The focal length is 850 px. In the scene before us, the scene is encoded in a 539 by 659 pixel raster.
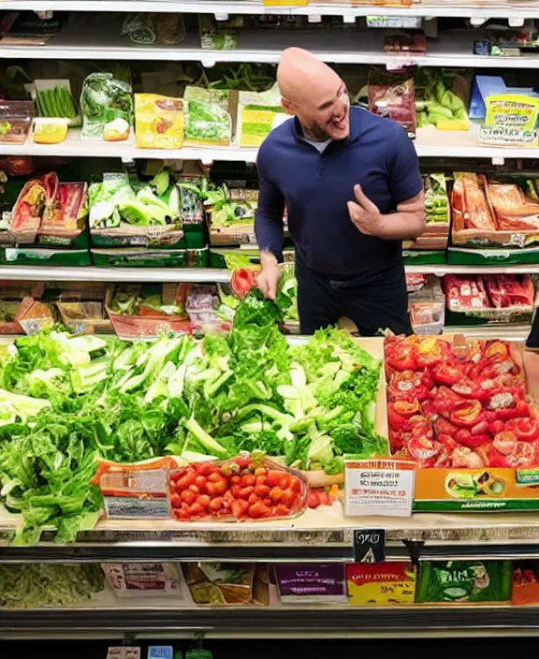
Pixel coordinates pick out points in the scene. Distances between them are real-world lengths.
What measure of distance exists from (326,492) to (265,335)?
630 millimetres

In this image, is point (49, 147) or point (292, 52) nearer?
point (292, 52)

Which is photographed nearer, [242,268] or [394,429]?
[394,429]

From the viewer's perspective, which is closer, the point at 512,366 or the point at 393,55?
the point at 512,366

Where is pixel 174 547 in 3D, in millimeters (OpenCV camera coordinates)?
(-250, 573, 2238)

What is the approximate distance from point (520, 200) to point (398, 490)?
2486 mm

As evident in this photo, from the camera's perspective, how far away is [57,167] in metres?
4.45

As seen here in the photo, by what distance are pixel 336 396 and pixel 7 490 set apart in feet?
3.09

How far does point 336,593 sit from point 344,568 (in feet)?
0.38

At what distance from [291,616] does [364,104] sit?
8.45ft

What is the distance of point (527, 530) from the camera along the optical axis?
2.20 meters

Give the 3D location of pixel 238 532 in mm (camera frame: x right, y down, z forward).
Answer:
(-82, 532, 2229)

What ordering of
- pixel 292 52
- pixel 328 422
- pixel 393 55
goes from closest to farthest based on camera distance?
pixel 328 422 < pixel 292 52 < pixel 393 55

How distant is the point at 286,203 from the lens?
3.31 m

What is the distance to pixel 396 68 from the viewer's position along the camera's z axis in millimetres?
3926

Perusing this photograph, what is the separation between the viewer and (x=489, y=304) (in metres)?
4.47

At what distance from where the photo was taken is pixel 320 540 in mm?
2217

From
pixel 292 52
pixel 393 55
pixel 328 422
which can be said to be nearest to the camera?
pixel 328 422

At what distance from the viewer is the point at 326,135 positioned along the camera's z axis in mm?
3016

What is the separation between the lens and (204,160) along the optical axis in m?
4.00

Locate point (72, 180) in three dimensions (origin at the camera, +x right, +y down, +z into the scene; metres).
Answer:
(-1.04, -0.79, 4.48)

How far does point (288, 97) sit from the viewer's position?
2879 millimetres

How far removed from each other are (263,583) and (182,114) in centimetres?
229
